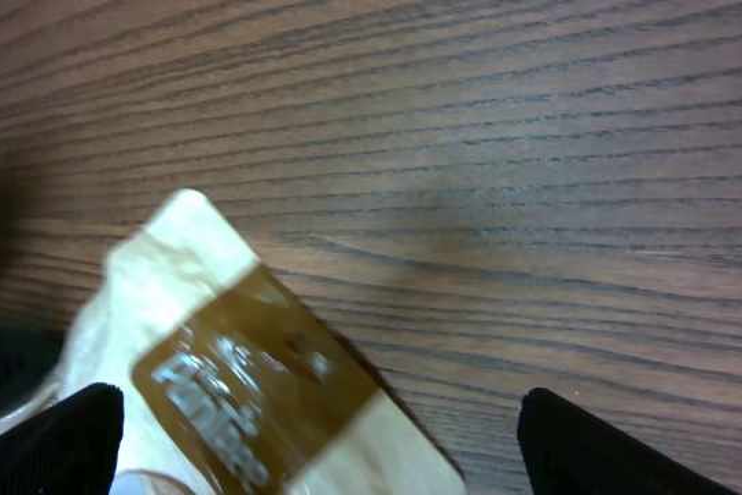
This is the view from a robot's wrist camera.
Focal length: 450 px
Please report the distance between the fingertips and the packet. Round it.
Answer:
9 centimetres
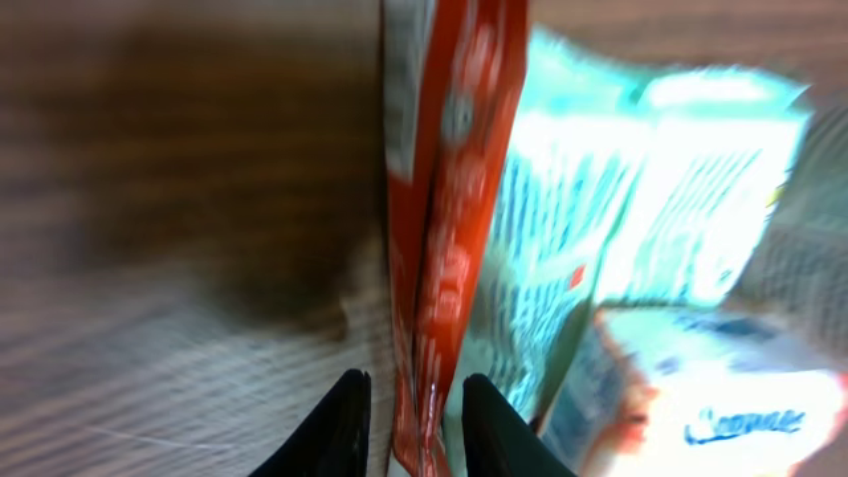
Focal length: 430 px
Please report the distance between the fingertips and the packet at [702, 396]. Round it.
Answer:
6 centimetres
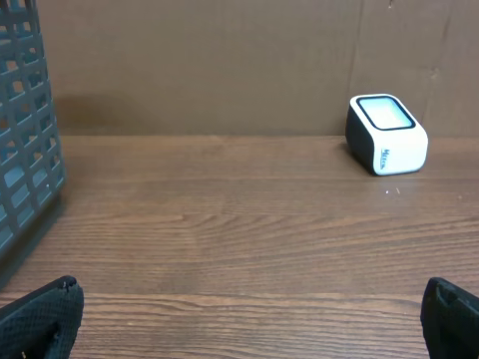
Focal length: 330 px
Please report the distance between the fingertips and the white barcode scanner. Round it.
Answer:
42 centimetres
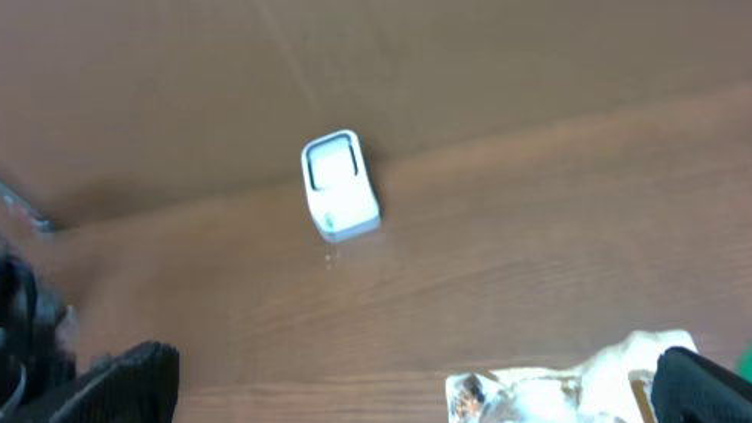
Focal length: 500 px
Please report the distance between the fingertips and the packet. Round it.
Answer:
38 centimetres
